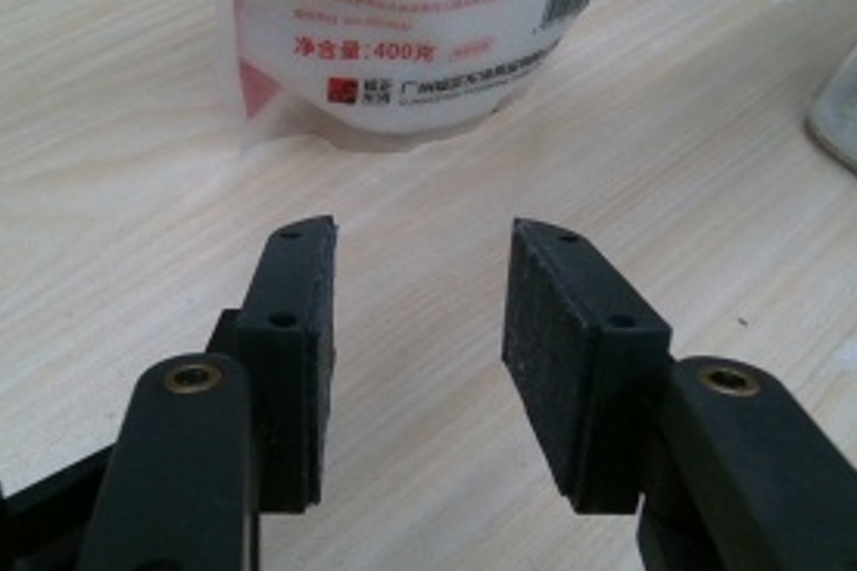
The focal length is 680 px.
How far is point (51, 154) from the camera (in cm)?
19.8
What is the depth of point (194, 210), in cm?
19.1
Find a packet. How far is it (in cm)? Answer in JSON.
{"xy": [397, 4], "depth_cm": 16.8}
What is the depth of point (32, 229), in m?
0.18
